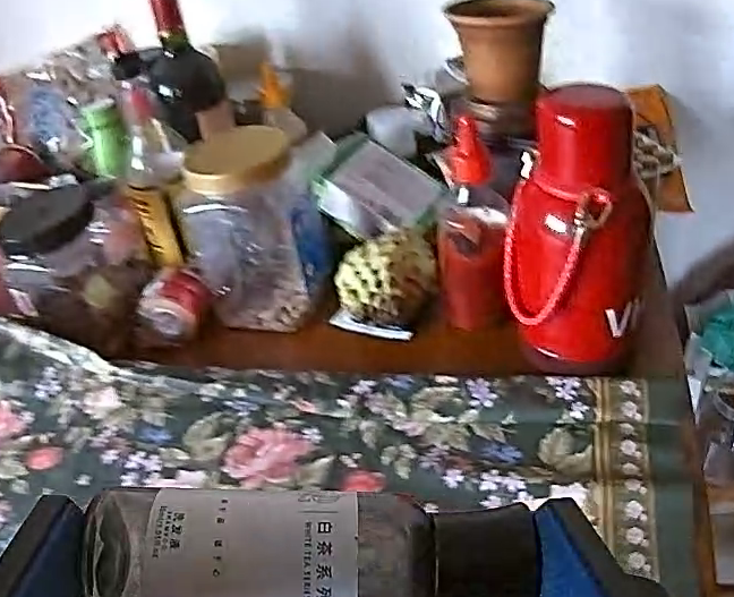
The surface at 198,11 sits 72.7cm from the camera.
Between the surface at 453,45 and the surface at 498,333, the nearer to the camera turns out to be the surface at 498,333.
From the viewpoint of this photo, the surface at 145,296 is 57.3cm away.
The distance separating the surface at 602,416 and the surface at 498,333 is roughly 12.2cm.
A straight line from the surface at 453,45 to the surface at 457,552 would be 68.7cm long.
The surface at 457,552 has a depth from the camera of 10.4cm.
Relative to the camera, the surface at 602,416 sits at a depth of 44.7cm.
